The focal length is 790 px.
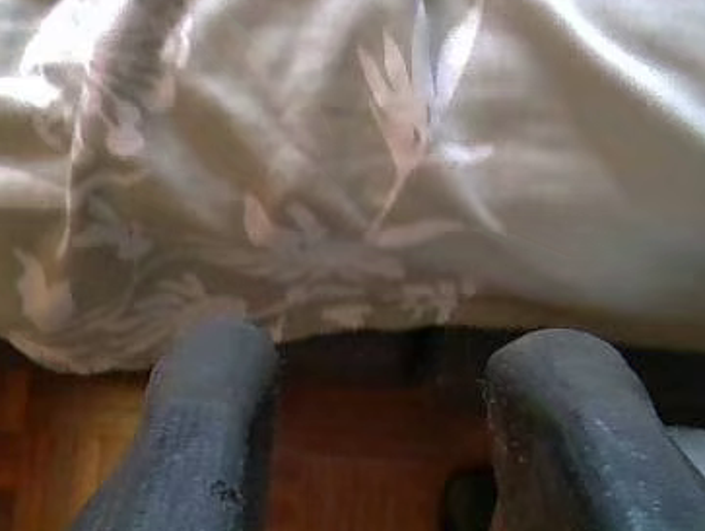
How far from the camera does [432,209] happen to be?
27.0 cm

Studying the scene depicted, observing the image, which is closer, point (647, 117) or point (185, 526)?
point (185, 526)

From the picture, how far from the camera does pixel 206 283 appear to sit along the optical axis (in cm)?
32.2

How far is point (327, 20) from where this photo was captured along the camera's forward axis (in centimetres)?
25.7

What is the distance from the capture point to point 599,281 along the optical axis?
29.2 centimetres

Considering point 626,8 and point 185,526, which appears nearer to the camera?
point 185,526

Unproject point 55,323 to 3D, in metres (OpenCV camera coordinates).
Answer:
(-0.128, 0.025, 0.331)

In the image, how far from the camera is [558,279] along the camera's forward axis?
0.293 meters

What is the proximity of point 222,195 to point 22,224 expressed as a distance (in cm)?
7.9

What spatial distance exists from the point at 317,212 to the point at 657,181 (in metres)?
0.112

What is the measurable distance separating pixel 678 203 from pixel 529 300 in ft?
0.237

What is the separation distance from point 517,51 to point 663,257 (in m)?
0.089

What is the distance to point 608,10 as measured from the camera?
0.250 m

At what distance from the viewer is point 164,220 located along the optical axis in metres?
0.284

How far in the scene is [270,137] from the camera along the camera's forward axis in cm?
26.4

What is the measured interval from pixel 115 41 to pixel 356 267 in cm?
11.5

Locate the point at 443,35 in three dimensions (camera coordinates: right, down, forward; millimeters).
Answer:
(29, -73, 259)

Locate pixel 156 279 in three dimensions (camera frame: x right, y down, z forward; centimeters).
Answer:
(-8.0, 0.6, 31.8)

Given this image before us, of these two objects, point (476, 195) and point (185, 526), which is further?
point (476, 195)

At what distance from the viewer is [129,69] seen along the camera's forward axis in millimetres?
262

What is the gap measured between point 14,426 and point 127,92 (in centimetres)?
56.6
